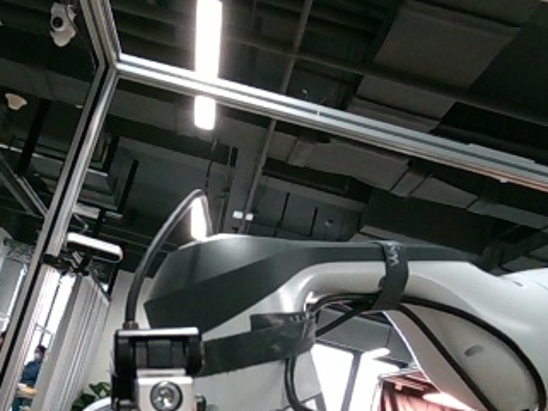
The camera sees the spot at pixel (519, 401) at a depth of 45.7 centimeters.
The spot at pixel (294, 319) sits 35.2 centimeters from the camera.
In this image, the depth of the spot at pixel (151, 333) is roughly 16.2 centimeters.
Of the spot at pixel (197, 246) and the spot at pixel (224, 343), the more remote from the camera is the spot at pixel (197, 246).
Ranking the spot at pixel (154, 316) and the spot at pixel (48, 229) by depth, the farther comes out as the spot at pixel (48, 229).
The distance from the spot at pixel (48, 229) to the spot at pixel (197, 246) is 96.6 centimeters.
